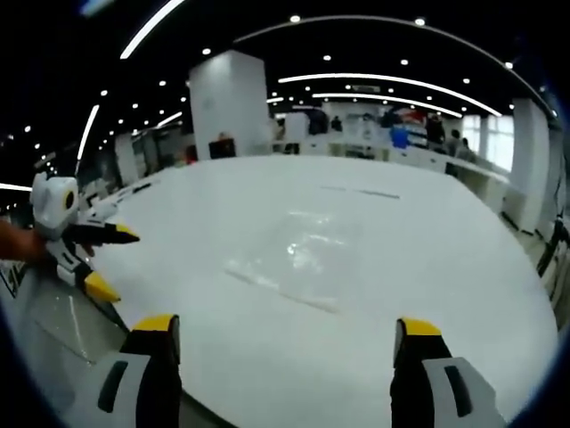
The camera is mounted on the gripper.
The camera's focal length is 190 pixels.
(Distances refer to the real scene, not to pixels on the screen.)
Operator: Any idea how far point (424, 102) is from point (213, 352)?
Robot: Approx. 543 centimetres
Operator: Work out how far point (435, 179) is from point (256, 144).
Robot: Approx. 262 centimetres
Operator: What depth would a depth sensor at the camera report for point (256, 144)?
Robot: Approx. 277 centimetres
